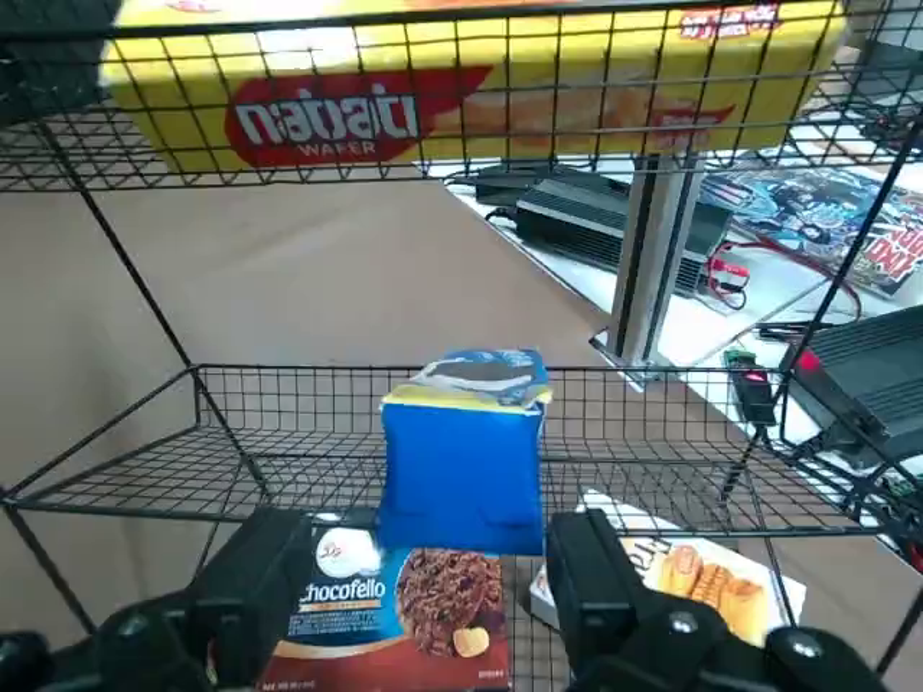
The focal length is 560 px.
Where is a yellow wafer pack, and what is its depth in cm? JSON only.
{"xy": [623, 80], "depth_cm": 14.6}
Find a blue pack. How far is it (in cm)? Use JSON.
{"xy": [463, 424], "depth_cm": 18.8}
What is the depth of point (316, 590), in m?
0.375
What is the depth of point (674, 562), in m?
0.387
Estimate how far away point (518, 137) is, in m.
0.162
